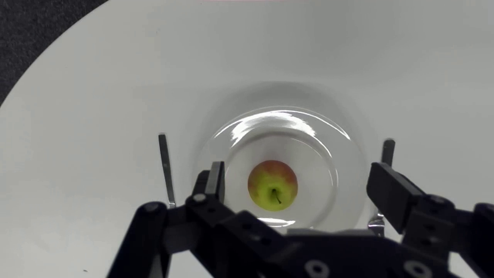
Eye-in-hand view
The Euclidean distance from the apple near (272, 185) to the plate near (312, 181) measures 9.4 cm.
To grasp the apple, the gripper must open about 6.4 cm.
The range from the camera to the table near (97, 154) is 40.8 cm.
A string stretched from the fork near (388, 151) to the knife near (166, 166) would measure 33.3 cm.
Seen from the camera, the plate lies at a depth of 39.8 cm.
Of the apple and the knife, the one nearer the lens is the apple.
